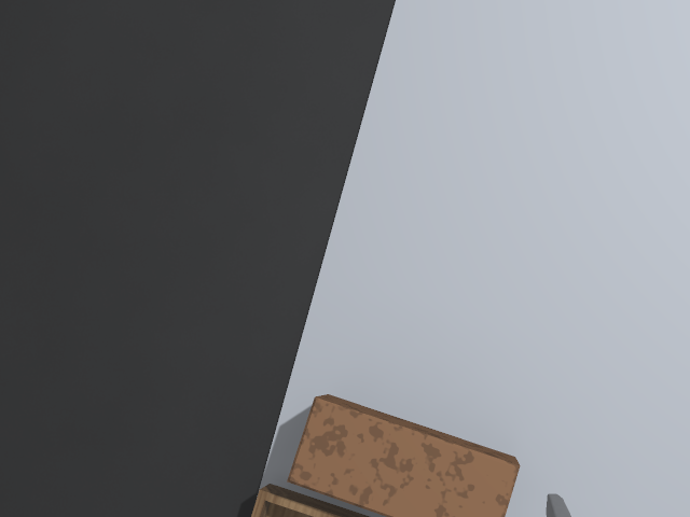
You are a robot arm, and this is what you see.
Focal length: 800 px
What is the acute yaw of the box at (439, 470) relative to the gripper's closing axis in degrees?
17

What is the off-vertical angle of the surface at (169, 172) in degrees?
90

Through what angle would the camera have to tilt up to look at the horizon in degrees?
78

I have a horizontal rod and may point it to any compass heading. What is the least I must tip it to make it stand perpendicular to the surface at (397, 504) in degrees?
90

